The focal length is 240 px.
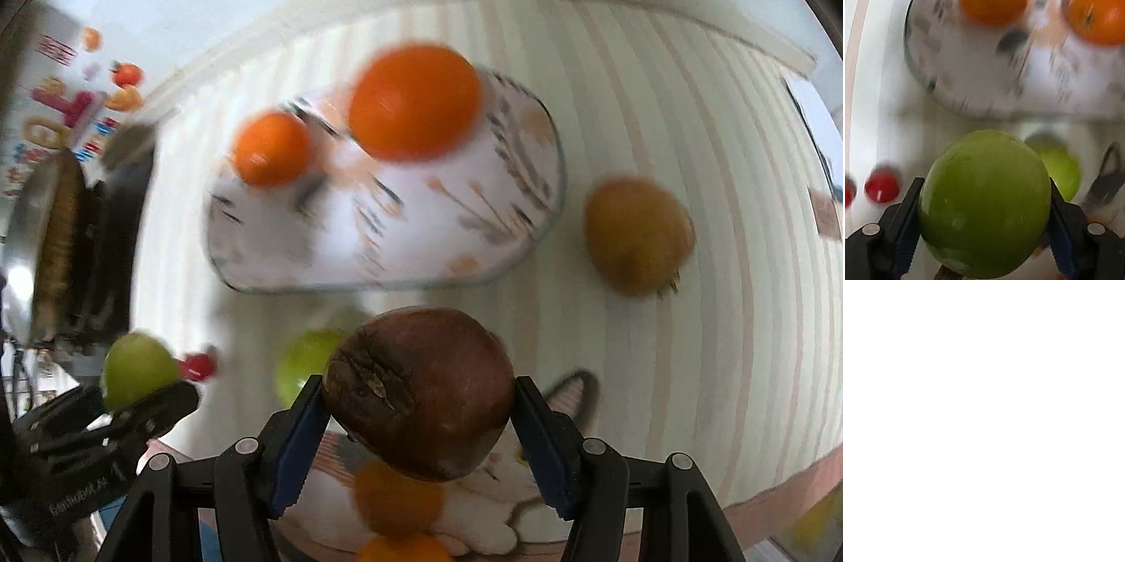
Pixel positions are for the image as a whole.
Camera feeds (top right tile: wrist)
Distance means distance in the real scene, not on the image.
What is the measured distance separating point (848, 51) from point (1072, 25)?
0.699 ft

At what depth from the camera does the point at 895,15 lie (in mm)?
192

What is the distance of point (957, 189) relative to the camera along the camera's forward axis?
82mm

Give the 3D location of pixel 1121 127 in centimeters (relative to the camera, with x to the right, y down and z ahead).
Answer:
(14.8, -1.1, 23.5)

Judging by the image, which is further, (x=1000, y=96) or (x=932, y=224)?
(x=1000, y=96)

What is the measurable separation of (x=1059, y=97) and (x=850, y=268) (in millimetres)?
202

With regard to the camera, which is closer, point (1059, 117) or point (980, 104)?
point (980, 104)

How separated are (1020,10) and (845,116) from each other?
0.565 feet

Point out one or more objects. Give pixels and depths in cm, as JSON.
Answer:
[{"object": "green apple", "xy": [984, 204], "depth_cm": 8.0}, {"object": "floral plate", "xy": [1031, 76], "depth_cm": 20.8}]

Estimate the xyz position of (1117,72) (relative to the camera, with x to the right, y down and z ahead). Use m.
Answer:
(0.144, -0.069, 0.226)

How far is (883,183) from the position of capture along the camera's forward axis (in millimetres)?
177

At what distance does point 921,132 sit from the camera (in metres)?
0.196

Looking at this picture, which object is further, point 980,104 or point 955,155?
point 980,104

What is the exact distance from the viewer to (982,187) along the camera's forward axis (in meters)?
0.081

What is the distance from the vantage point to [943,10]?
19.0cm

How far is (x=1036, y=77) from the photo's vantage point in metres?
0.209

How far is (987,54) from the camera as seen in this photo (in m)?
0.200

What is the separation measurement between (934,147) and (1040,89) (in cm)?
10.4
